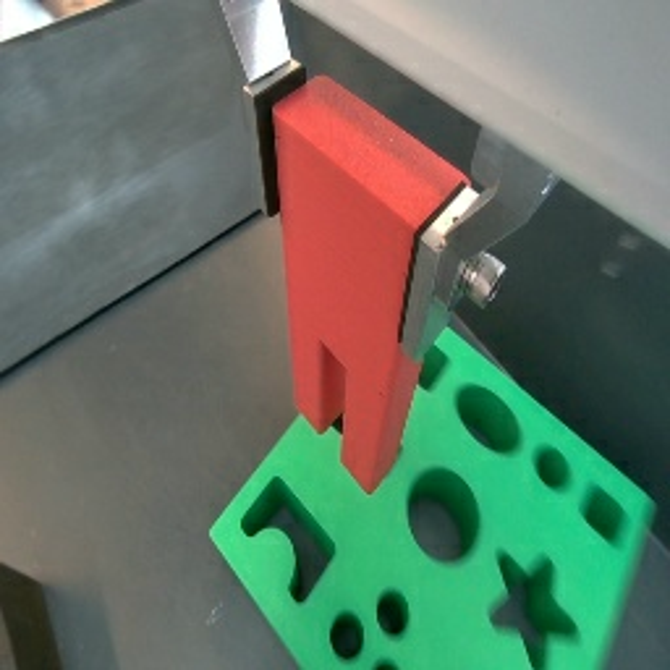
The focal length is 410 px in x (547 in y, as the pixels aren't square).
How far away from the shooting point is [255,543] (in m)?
0.283

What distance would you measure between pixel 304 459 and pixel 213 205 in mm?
272

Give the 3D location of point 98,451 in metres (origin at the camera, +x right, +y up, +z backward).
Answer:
(-0.206, -0.079, -0.364)

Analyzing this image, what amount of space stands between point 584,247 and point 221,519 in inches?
12.68

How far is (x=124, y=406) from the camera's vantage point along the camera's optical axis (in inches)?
15.11

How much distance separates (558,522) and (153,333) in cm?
38.4

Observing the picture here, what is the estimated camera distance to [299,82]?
0.136 metres

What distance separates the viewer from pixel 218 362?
407mm

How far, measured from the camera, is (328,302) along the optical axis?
161 millimetres

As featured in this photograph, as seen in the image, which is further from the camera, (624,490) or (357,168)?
(624,490)

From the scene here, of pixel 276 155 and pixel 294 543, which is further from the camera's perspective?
pixel 294 543

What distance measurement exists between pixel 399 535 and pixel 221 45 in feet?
1.449

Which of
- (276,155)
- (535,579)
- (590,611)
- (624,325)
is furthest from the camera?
(624,325)

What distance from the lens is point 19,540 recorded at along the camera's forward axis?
330 mm

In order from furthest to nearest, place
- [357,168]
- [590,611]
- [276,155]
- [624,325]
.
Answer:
[624,325]
[590,611]
[276,155]
[357,168]

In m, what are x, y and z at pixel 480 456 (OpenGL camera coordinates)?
(0.117, -0.070, -0.312)

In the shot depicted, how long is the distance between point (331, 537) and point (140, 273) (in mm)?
302

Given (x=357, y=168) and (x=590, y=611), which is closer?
(x=357, y=168)

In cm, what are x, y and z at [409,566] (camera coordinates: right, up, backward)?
(5.6, -11.8, -27.7)

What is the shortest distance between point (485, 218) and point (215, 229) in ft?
1.385

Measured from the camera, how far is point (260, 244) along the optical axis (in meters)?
0.478

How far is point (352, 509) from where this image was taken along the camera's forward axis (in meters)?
0.294

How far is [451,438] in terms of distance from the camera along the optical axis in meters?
0.319
